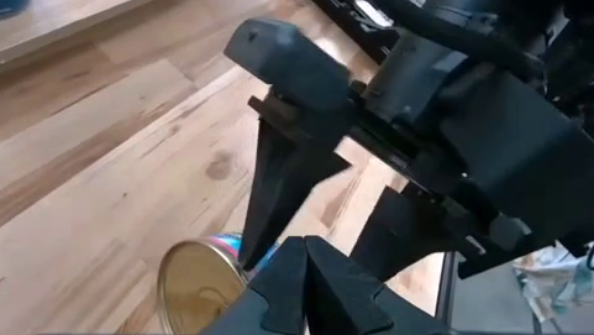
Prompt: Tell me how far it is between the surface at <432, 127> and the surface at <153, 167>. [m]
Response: 0.207

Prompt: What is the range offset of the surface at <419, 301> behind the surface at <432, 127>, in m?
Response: 0.224

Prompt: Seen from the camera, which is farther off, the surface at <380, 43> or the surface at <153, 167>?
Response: surface at <380, 43>

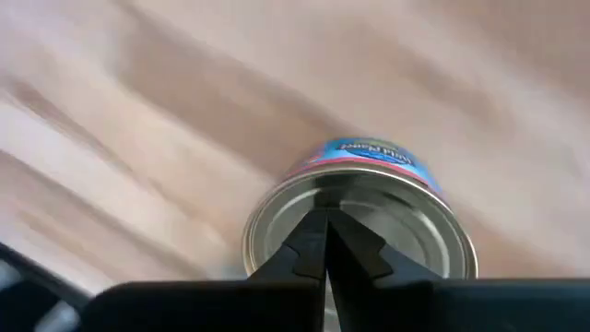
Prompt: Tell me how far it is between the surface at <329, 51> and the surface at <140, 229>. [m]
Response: 0.135

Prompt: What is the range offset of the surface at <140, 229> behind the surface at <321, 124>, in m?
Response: 0.040

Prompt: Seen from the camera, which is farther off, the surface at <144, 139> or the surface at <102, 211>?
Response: surface at <102, 211>

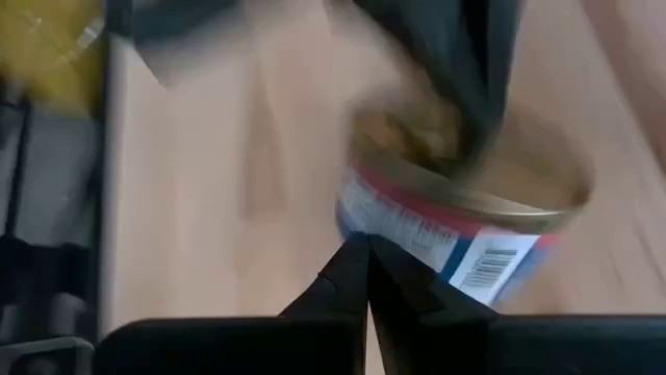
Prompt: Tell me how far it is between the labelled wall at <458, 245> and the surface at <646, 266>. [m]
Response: 0.103

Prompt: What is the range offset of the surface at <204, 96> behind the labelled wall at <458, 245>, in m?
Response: 0.128

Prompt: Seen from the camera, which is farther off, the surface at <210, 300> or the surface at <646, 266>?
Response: surface at <210, 300>

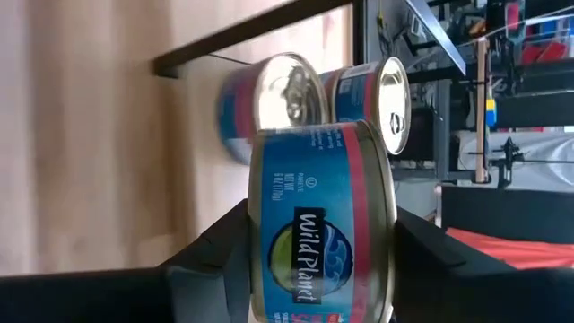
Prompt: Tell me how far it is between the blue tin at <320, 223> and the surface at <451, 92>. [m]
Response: 3.499

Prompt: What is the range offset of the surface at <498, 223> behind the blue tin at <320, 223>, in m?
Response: 3.927

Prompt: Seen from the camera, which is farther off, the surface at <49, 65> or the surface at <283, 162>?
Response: surface at <49, 65>

